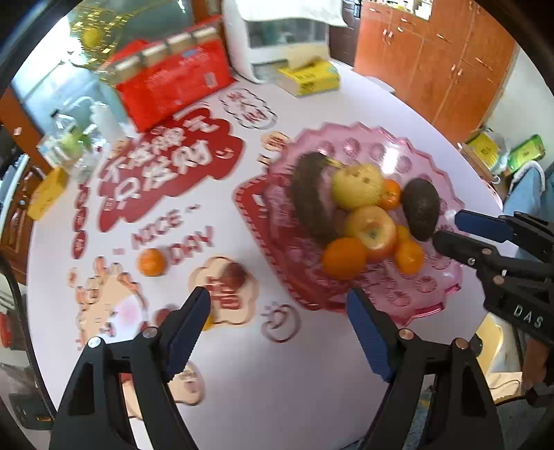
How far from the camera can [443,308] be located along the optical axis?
0.513ft

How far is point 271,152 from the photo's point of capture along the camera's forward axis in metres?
0.342

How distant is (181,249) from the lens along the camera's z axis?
0.275m

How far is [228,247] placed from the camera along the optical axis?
0.896 ft

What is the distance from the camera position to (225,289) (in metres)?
0.250

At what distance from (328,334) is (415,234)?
6.51 inches

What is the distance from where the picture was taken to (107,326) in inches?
8.86

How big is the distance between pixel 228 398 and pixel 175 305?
13.6 centimetres

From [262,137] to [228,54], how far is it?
0.357 meters

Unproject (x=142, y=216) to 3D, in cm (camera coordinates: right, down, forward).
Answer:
(-21.9, -3.0, 30.2)

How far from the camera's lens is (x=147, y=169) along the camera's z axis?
0.348 m

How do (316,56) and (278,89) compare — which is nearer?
(316,56)

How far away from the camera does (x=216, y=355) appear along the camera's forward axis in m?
0.216

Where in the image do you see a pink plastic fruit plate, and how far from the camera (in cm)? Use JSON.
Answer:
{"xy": [429, 294], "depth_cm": 17.8}

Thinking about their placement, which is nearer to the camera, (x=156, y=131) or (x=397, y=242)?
(x=397, y=242)

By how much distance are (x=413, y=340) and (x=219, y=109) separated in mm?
514

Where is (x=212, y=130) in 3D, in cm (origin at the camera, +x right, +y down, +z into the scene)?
(-12.9, -21.2, 38.1)
